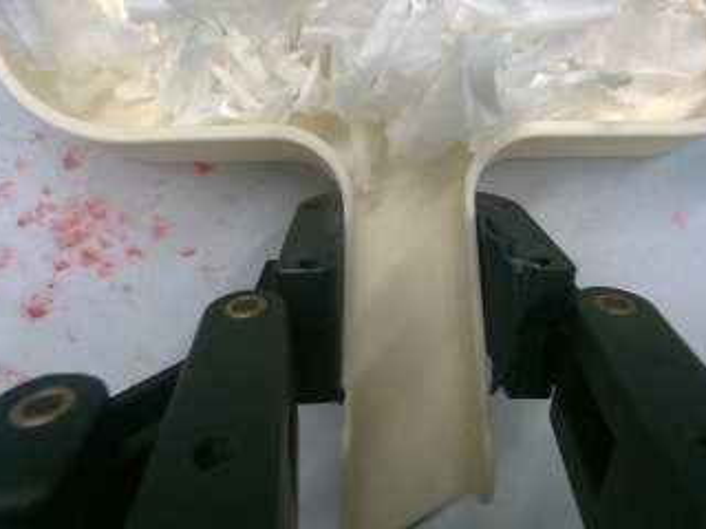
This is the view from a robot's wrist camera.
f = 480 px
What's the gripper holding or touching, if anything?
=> The cream scoop's handle
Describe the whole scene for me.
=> A black two-jaw gripper has its fingers on either side of the handle of a cream plastic scoop or dustpan. The wide part of the scoop is full of torn white paper-like shreds. It's over a whitish surface with reddish-pink specks scattered mostly on the left.
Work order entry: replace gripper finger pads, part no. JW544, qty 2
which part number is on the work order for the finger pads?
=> JW544
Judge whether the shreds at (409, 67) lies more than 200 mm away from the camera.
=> no
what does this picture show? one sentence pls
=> A dark robotic gripper on the handle of a cream scoop-like tool loaded with white shreds, above a pale surface with pinkish-red bits on it.
